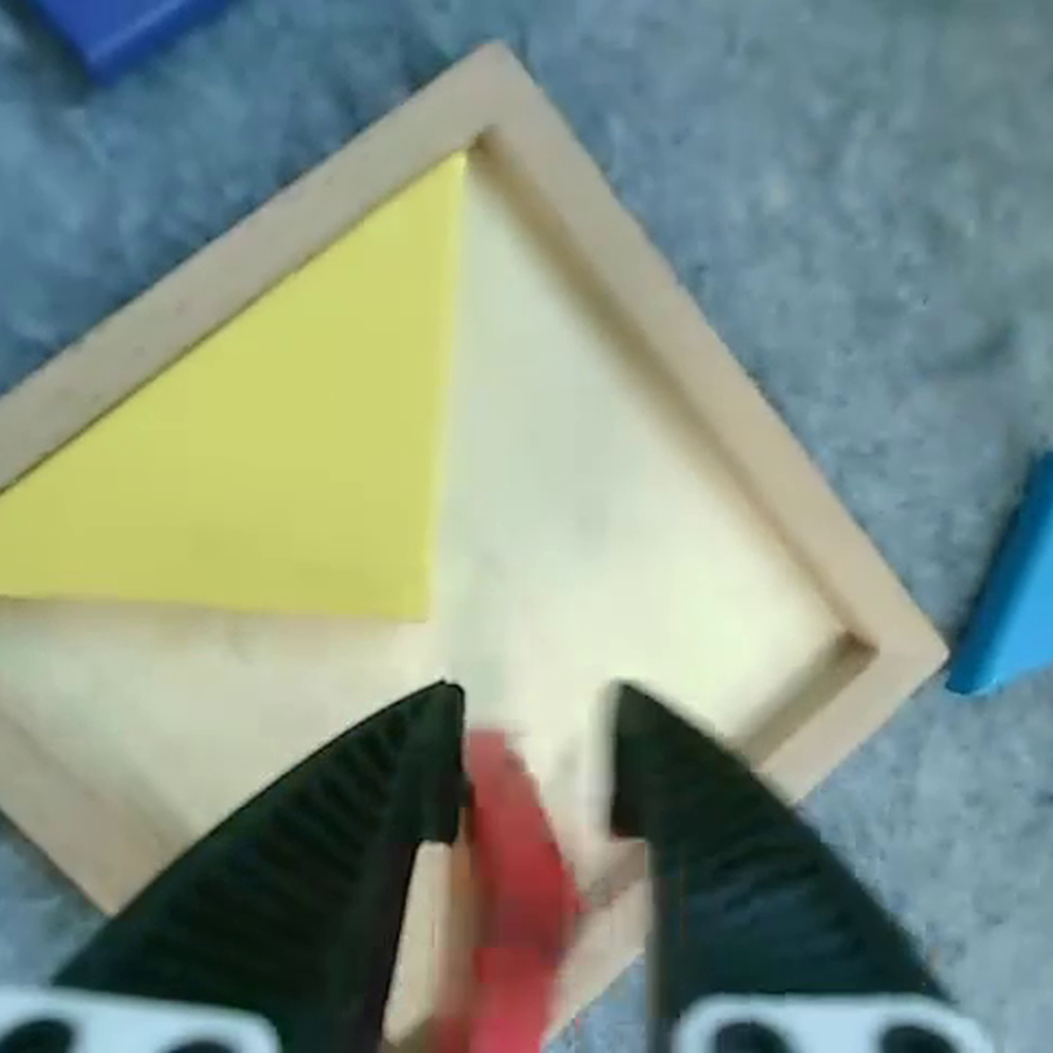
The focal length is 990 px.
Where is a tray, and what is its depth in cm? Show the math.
Pixel: (692, 374)
Edges: (64, 872), (745, 373)
Size in pixels = sqrt((745 - 64)^2 + (872 - 373)^2) = 844 px
Physical size: about 12.1 cm
Depth = focal length * physical size / size in pixels = 990 * 12.1 / 844 = 14.2 cm
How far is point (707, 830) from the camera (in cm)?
9.8
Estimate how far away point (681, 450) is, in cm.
15.8
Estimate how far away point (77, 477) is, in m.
0.128
